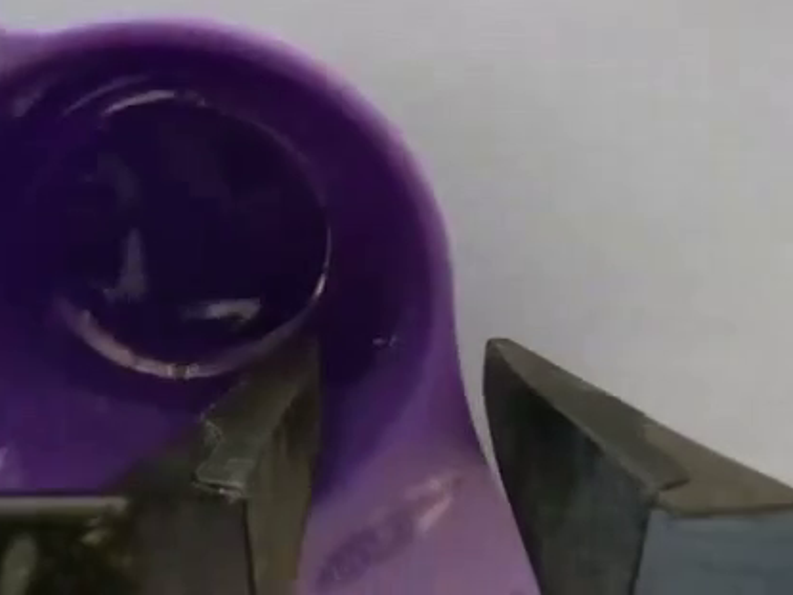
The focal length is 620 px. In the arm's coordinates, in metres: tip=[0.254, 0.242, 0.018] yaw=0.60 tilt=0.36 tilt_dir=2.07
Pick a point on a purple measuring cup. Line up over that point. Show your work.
Purple measuring cup: pixel (8, 161)
Spot straight below the gripper: (393, 350)
Offset right in the picture ≈ -0.074 m
Offset up in the picture ≈ 0.037 m
Picture right, in the arm's axes = (cos(yaw), sin(yaw)) = (cos(0.60), sin(0.60)) = (0.825, 0.565)
Picture up, in the arm's axes = (-sin(yaw), cos(yaw)) = (-0.565, 0.825)
Move = offset right × picture right + offset up × picture up = -0.074 × (0.825, 0.565) + 0.037 × (-0.565, 0.825) = (-0.082, -0.011) m
Goal = tip + move = (0.254, 0.242) + (-0.082, -0.011) = (0.172, 0.231) m
Distance to move = √((-0.082)² + (-0.011)²) = 0.083 m
Lined up before moving (within 0.02 m)? 0.083 ≥ 0.02, so no
